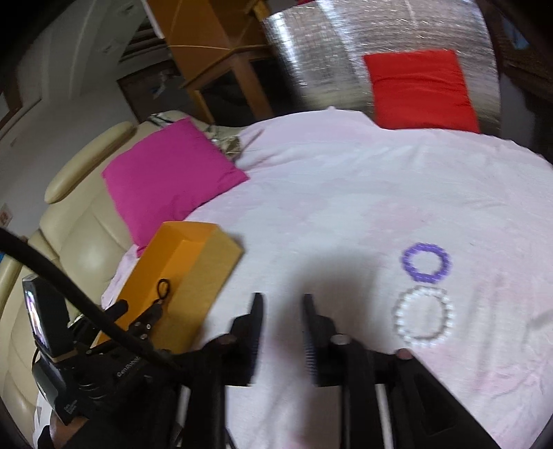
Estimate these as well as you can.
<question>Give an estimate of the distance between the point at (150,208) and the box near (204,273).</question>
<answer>~366 mm.</answer>
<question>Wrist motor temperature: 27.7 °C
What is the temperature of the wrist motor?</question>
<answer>It is 27.7 °C.</answer>
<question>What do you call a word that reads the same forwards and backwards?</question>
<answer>It is called a palindrome.</answer>
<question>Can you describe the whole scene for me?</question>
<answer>A white sheet covers a wide surface, with a purple ring and a white ring lying on it towards the right. On the left are an open orange-yellow box, a bright pink cushion and a cream padded seat, and a red cushion sits at the back against a shiny silver surface. Dark gripper parts and a cable show in the foreground.</answer>
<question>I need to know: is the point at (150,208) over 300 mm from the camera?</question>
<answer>Yes.</answer>
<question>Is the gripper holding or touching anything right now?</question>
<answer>No, the gripper's jaws are open and nothing is between them.</answer>
